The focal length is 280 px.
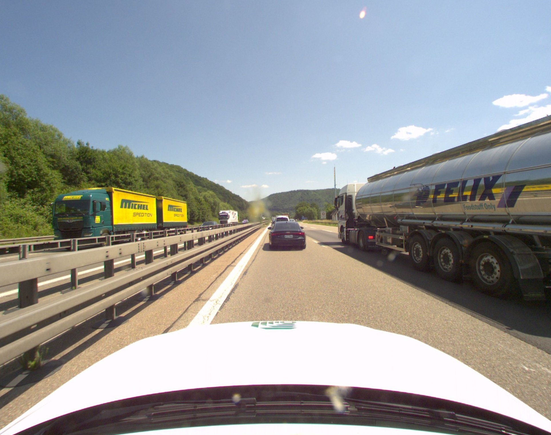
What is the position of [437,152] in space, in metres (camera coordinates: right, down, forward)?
(4.81, -1.92, 8.34)

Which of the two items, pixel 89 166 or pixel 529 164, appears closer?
pixel 529 164

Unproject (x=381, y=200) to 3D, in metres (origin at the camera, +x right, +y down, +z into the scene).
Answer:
(4.23, -0.69, 11.19)

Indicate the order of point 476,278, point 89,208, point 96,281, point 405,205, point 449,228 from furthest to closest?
point 89,208 > point 405,205 > point 449,228 > point 476,278 > point 96,281

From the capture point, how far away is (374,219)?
12872 mm

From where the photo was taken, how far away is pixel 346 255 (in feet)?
37.4

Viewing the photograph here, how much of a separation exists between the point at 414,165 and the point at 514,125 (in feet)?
12.3

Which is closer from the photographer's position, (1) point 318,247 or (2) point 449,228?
(2) point 449,228

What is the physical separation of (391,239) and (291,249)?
477 centimetres

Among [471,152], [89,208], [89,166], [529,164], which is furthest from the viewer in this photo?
[89,166]

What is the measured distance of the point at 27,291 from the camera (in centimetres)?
274

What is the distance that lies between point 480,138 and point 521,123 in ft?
3.49

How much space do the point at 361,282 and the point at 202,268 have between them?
15.8 ft

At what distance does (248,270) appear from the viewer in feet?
26.8

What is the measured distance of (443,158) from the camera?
26.1 feet

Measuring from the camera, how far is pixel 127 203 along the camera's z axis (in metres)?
20.5

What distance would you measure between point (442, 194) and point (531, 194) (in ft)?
7.83

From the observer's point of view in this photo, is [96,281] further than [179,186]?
No

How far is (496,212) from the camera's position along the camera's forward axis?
555 centimetres

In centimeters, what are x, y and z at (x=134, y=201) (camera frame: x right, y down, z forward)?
(-1115, -120, 2161)

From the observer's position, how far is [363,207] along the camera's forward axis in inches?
529

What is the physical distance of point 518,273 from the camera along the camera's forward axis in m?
4.83

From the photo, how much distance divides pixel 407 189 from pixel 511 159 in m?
3.76
